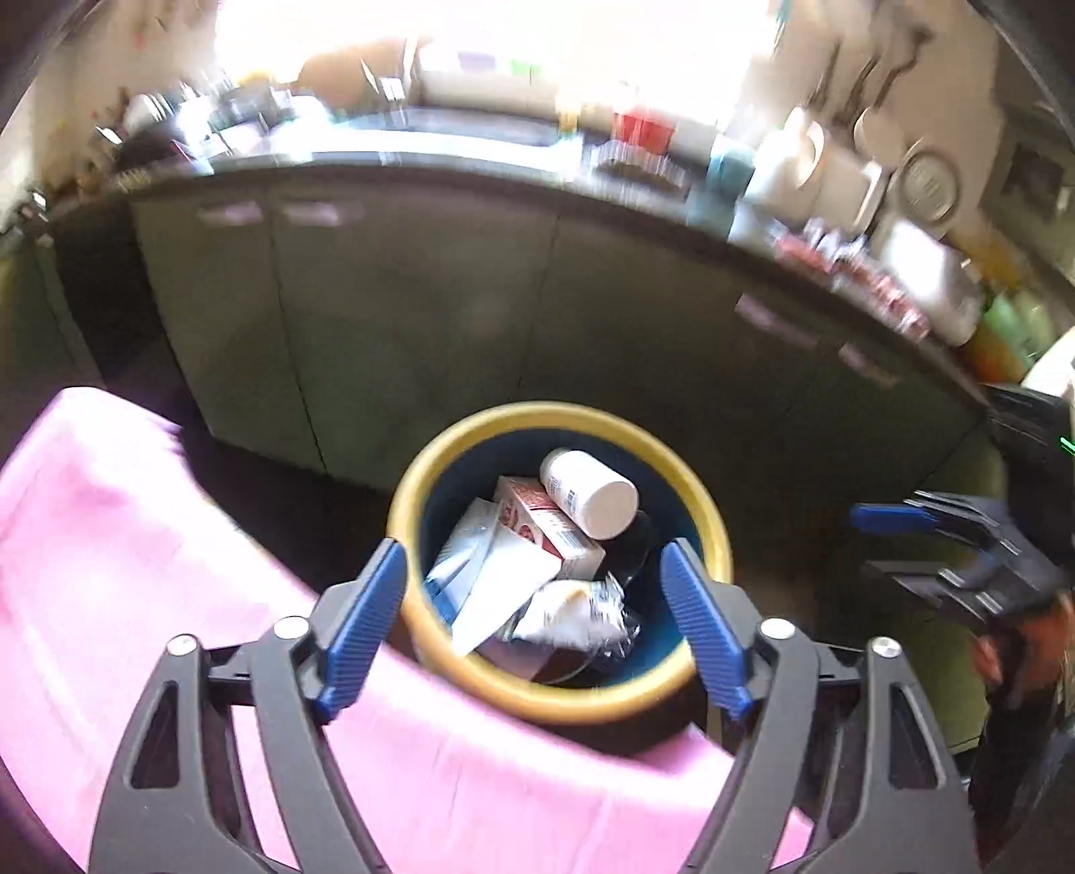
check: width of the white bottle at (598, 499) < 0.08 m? yes
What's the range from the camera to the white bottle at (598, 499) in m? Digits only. 0.272
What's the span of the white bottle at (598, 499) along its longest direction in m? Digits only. 0.083
